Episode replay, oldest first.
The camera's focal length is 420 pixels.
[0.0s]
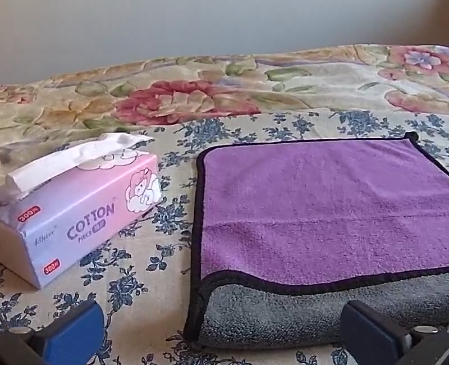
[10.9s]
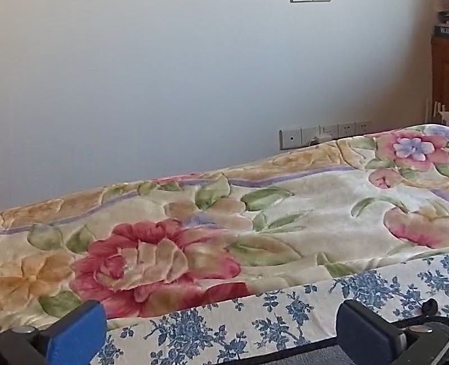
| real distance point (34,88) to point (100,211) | 916 mm |
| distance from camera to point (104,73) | 1492 mm |
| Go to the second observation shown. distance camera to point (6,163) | 1527 mm |
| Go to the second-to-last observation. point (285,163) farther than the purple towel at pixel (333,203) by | 88 mm |
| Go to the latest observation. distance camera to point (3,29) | 1346 mm |
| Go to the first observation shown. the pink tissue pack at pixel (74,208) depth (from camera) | 314 mm |
